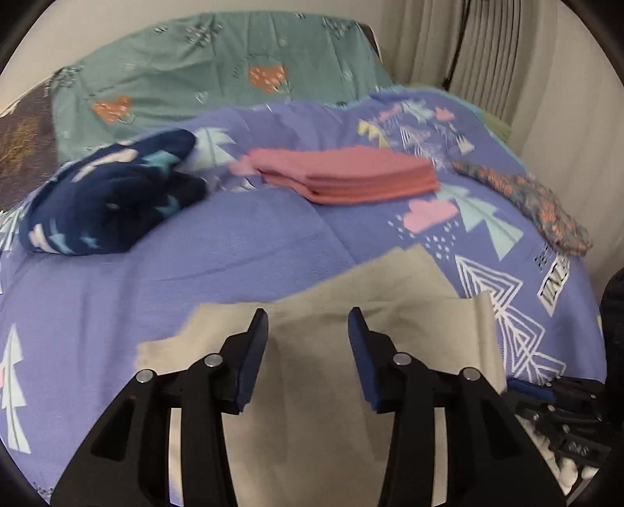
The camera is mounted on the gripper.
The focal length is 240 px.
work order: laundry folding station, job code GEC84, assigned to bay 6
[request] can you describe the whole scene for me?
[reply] a purple bedspread printed with trees and hearts fills most of the view, with beige, pink and navy cloths resting on it. a greenish cloth with orange strawberry shapes is at the back, near some pale curtains. black gripper fingers reach in from the bottom, and part of another robotic hand shows at the lower right.
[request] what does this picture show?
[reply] a black two-fingered gripper is over a patterned purple bedspread with several pieces of cloth lying on it.
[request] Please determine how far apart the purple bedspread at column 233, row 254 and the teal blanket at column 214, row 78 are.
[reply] 0.806m
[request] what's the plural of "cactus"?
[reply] cacti or cactuses
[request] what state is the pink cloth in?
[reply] folded in a flat stack
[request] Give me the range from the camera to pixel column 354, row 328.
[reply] 0.108m
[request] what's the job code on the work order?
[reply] the job code is GEC84.
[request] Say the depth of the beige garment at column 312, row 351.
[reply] 0.134m
